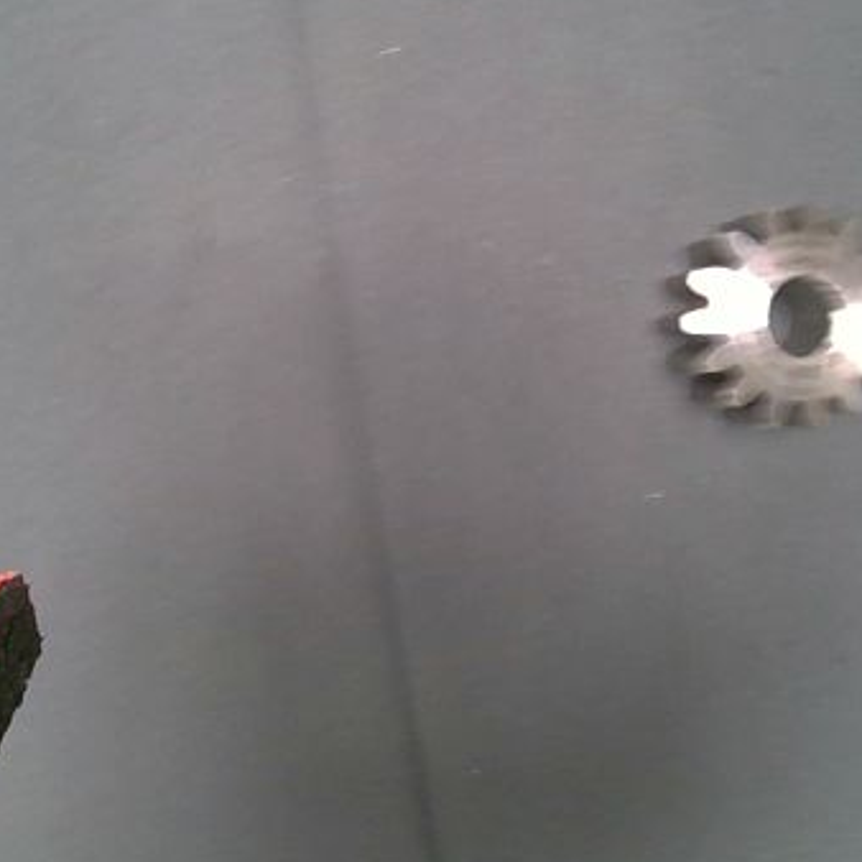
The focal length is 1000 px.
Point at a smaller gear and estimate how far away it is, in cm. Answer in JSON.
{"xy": [796, 327], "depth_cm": 20.1}
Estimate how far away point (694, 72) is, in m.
0.21
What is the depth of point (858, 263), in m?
0.19
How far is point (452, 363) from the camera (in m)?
0.21
